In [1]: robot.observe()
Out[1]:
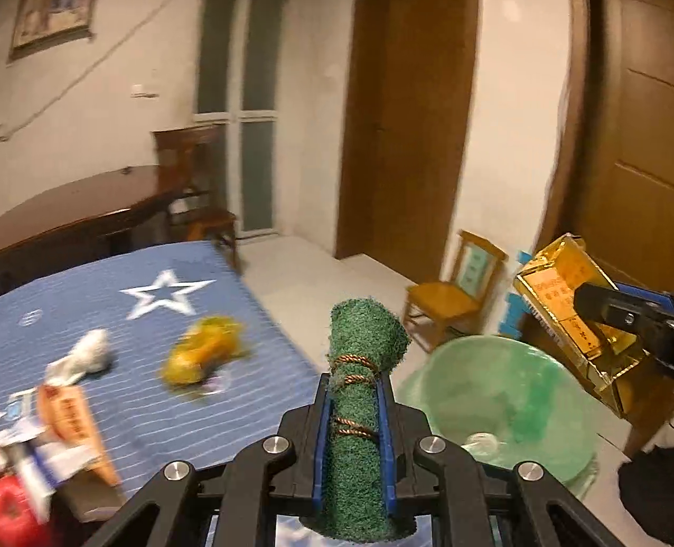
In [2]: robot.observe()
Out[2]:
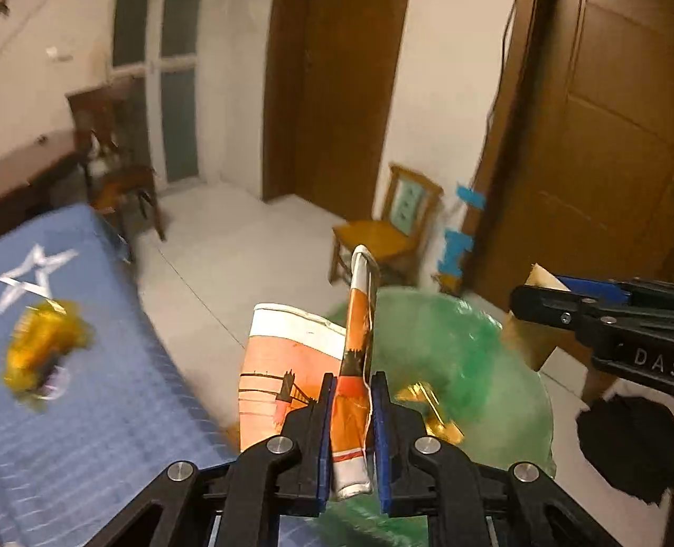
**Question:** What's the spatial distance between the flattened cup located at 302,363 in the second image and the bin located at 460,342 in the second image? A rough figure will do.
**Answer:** ~25 cm

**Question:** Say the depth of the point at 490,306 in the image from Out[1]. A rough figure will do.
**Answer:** ~133 cm

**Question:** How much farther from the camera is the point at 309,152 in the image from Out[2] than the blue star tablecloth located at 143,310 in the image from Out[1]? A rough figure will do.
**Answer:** 145 cm

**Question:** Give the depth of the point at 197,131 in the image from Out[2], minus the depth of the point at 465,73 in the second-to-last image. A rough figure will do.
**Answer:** 88 cm

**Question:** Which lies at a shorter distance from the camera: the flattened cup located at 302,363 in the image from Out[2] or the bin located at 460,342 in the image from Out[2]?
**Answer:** The flattened cup

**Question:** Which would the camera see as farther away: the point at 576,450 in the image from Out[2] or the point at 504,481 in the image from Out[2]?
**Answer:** The point at 576,450 in the image from Out[2]

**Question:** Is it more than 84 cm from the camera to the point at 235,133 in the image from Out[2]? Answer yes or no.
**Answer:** Yes

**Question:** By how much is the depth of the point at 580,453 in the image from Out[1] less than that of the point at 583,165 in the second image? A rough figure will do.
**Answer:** 65 cm

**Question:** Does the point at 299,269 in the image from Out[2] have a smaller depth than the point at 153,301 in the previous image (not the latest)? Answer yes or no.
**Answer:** No

